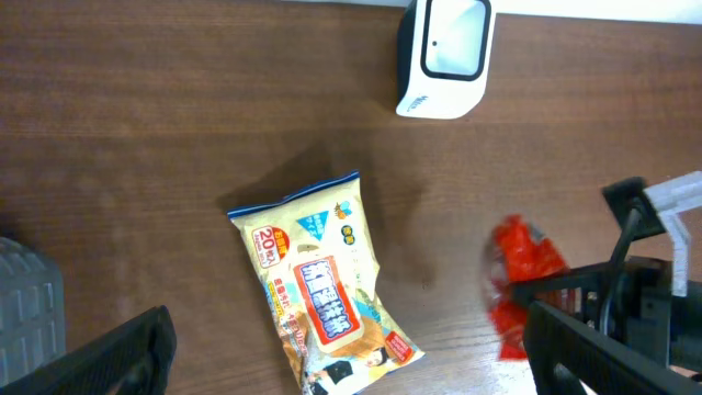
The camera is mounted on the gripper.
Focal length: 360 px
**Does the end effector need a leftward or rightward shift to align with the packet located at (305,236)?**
Left.

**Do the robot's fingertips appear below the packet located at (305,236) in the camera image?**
Yes.

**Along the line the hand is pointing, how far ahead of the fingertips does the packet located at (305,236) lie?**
9.1 inches.

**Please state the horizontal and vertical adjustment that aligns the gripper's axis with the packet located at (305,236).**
1.8 inches to the left, then 4.6 inches down.

